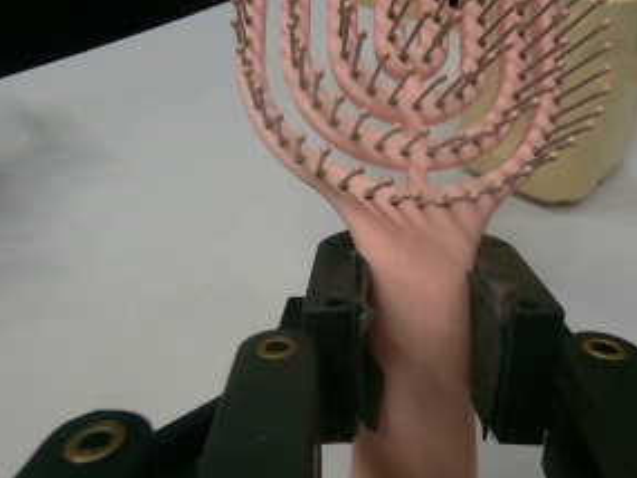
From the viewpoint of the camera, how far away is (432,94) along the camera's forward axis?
0.08 meters

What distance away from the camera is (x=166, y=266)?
26.1cm

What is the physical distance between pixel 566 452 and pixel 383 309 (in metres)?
0.04

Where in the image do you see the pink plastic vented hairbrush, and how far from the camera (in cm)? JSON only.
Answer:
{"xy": [416, 148], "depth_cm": 7.7}

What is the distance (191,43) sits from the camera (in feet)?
1.61

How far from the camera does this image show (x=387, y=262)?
0.254 ft

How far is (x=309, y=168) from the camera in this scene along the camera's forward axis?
0.08 meters

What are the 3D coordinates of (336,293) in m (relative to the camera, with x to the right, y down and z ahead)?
(0.003, 0.009, 0.076)

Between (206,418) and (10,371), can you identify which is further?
(10,371)

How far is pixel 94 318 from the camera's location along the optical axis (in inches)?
9.50

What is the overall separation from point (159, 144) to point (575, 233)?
27.6 cm

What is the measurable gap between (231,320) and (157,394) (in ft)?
0.14

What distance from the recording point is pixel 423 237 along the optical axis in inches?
2.93

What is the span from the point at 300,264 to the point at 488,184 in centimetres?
17.7

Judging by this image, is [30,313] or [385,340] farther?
[30,313]

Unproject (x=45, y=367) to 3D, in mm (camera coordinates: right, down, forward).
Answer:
(-120, 57, 224)

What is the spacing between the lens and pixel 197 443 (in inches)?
2.66

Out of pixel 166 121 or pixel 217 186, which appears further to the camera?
pixel 166 121
